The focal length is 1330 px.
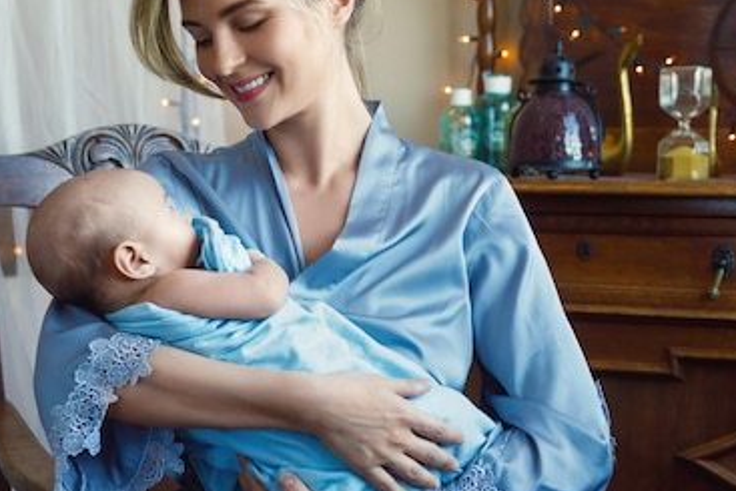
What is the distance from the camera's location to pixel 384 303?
4.42 ft

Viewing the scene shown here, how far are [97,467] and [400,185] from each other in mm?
436

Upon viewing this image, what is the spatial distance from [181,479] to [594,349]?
100cm

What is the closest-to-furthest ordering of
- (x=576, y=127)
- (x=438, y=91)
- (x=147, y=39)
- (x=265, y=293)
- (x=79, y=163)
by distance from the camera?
(x=265, y=293) → (x=147, y=39) → (x=79, y=163) → (x=576, y=127) → (x=438, y=91)

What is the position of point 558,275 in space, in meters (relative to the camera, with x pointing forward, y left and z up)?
(2.24, -0.32, -0.05)

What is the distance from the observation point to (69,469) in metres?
1.25

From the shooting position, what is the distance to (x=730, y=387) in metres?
2.17

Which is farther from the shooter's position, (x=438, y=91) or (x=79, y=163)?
(x=438, y=91)

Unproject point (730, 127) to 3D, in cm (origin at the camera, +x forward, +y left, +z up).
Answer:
(248, -67, 22)

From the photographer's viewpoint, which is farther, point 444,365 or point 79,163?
point 79,163

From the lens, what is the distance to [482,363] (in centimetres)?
141

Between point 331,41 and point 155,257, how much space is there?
333 mm

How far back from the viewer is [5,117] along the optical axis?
228 centimetres

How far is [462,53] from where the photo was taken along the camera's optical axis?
269 cm

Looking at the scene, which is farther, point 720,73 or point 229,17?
point 720,73

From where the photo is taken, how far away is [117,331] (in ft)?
4.10

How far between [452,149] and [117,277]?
1364 millimetres

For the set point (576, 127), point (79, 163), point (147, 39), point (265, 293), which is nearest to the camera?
point (265, 293)

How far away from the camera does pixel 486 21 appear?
8.53 feet

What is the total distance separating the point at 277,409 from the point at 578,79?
5.00 feet

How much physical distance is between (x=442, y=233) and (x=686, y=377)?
95cm

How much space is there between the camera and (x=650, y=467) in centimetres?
223

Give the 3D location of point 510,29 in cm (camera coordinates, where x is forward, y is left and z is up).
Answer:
(265, -28, 43)
